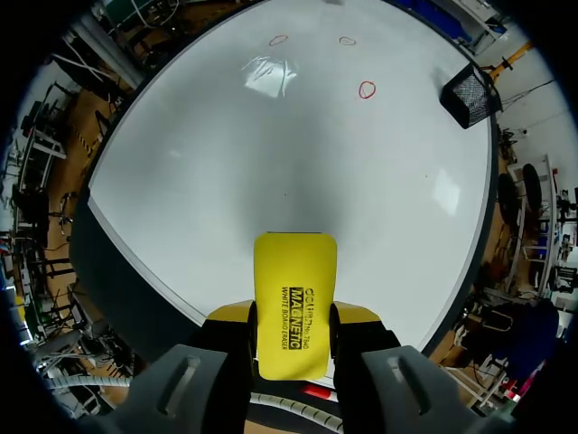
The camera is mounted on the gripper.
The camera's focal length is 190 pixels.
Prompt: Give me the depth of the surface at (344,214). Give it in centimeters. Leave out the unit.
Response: 18.7

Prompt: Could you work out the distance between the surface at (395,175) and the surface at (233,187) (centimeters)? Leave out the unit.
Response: 17.7

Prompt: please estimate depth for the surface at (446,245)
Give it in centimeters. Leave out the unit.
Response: 19.1

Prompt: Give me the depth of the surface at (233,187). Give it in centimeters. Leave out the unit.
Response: 18.4

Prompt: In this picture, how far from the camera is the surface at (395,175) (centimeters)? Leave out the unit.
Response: 19.1

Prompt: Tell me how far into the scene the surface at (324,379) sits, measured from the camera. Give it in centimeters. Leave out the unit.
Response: 17.8

